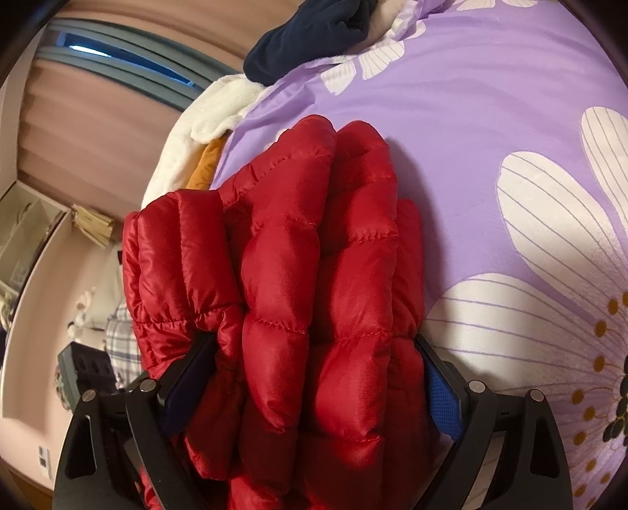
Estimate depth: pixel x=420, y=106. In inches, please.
Depth: 6.0 in.

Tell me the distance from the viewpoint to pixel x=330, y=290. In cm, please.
It's roughly 8.8 cm from the lens.

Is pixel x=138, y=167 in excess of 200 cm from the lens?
Nope

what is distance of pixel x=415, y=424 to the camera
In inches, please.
I'd estimate 2.9 in.

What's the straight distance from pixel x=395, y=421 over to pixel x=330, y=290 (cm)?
5.5 cm

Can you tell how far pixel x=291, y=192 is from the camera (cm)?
Around 9.3 cm.

